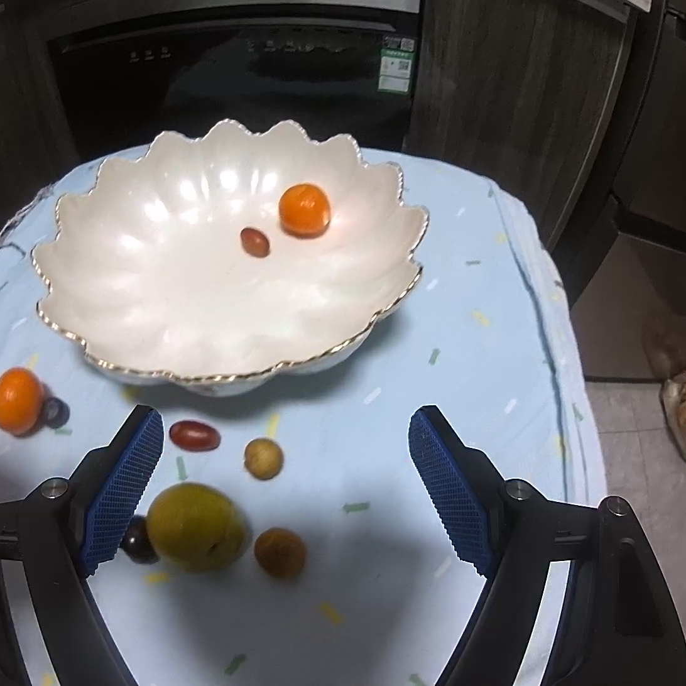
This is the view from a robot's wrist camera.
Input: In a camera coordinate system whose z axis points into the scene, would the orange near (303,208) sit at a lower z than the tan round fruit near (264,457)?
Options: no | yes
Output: no
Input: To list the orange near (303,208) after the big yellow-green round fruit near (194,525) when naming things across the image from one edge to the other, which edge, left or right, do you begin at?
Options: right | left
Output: left
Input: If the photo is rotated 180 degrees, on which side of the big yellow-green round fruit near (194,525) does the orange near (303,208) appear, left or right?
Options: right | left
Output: left
